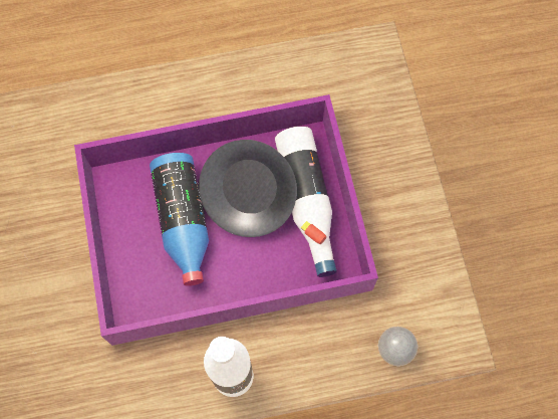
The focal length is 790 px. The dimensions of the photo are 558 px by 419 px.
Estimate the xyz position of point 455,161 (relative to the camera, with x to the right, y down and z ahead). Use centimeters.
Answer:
(46.9, -12.8, 211.2)

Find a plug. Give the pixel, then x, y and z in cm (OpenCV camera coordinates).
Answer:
[313,232], at (5.1, 3.4, 115.8)

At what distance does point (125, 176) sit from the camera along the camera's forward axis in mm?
1260

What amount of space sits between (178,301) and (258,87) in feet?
1.26

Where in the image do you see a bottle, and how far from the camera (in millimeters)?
[309,192], 1186 millimeters

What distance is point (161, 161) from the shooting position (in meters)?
1.20

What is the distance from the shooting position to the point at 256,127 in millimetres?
1259

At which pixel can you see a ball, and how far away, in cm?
(397,346), 111.4 cm

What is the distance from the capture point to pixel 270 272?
47.48 inches

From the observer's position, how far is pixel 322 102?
123.0 centimetres

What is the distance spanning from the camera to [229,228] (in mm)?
1208

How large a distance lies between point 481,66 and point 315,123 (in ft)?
3.53

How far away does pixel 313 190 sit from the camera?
3.896ft

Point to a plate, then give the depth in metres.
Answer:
(248,188), 1.201 metres

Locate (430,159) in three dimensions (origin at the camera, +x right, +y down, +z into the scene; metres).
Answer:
(0.242, -0.080, 1.272)

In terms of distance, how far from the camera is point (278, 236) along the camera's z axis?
4.020ft

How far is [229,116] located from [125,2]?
121.9 centimetres

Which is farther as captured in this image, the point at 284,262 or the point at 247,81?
the point at 247,81

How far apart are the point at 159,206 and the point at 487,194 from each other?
1.15 m
